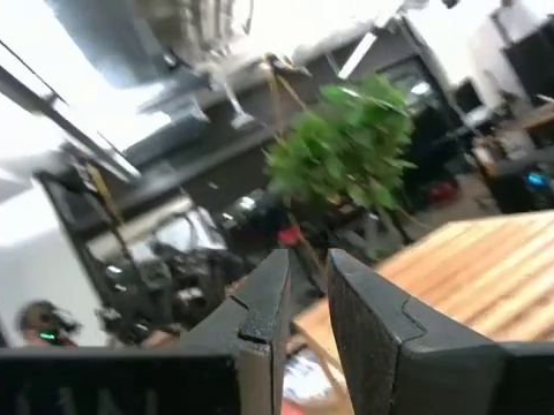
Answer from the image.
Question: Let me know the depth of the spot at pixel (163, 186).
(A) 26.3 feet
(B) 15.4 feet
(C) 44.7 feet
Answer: B

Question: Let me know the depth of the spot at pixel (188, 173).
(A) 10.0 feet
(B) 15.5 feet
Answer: B

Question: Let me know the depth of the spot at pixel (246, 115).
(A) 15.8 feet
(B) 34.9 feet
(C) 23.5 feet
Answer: A

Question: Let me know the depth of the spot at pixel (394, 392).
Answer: 0.2 feet

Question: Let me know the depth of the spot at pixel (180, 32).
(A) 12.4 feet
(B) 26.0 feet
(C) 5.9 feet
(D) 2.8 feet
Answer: A

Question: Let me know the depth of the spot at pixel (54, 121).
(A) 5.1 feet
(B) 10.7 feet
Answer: B

